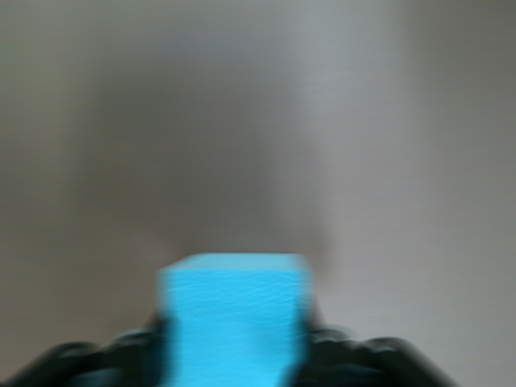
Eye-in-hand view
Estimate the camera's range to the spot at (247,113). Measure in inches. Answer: roughly 8 inches
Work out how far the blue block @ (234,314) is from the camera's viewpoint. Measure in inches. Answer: roughly 5 inches
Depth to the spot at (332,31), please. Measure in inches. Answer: roughly 8 inches
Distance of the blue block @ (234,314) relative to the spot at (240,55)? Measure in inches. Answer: roughly 6 inches
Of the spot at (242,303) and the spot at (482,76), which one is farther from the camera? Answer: the spot at (482,76)
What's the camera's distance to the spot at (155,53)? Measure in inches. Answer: roughly 8 inches
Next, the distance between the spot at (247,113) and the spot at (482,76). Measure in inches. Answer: roughly 6 inches
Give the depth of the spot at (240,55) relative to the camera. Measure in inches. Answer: roughly 8 inches
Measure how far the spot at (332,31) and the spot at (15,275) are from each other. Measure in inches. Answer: roughly 10 inches
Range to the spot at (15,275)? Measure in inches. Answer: roughly 8 inches
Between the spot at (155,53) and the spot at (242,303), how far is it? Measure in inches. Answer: roughly 7 inches
